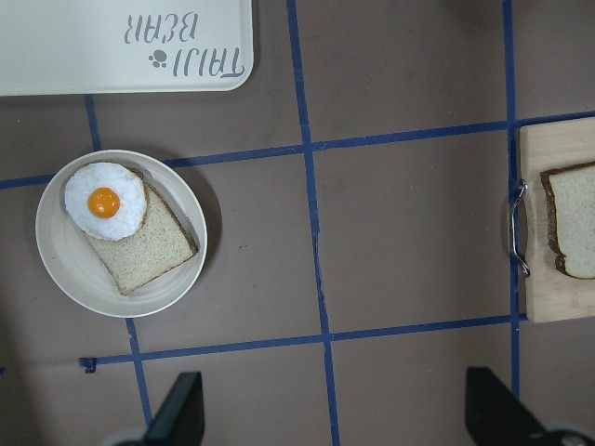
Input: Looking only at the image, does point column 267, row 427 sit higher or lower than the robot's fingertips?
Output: Lower
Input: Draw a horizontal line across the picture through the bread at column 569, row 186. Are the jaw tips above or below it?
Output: Below
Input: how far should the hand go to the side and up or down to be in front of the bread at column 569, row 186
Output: Right 28.9 cm, then up 6.3 cm
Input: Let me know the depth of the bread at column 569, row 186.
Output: 48.2 cm
